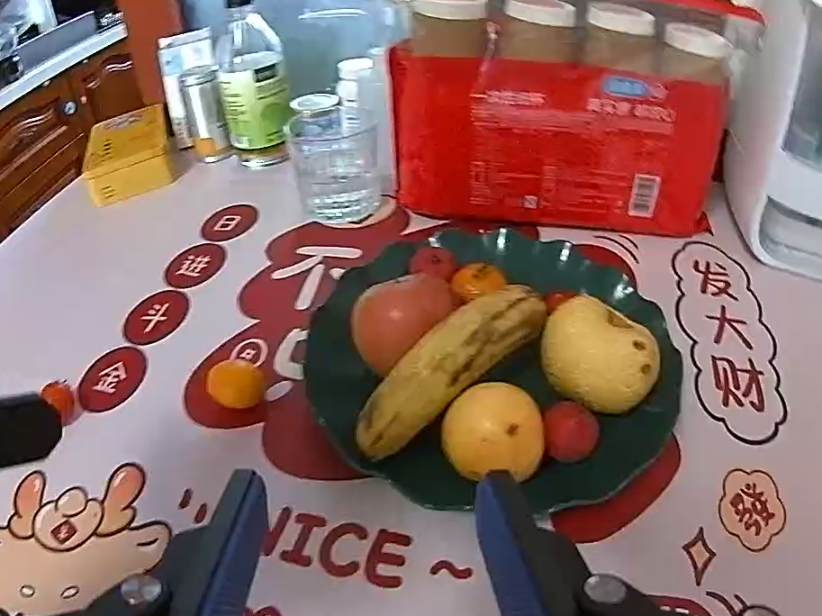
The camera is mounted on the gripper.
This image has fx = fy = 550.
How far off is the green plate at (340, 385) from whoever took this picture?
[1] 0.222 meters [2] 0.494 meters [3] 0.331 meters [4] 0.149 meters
3

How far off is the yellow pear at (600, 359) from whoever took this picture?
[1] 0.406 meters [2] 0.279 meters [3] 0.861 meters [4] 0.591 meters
2

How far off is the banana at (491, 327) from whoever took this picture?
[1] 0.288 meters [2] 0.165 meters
1

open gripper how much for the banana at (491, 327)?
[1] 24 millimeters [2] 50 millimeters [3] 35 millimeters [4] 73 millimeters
3

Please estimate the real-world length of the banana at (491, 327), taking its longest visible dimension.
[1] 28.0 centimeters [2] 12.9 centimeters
2

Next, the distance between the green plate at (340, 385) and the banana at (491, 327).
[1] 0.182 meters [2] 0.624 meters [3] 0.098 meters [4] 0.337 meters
3

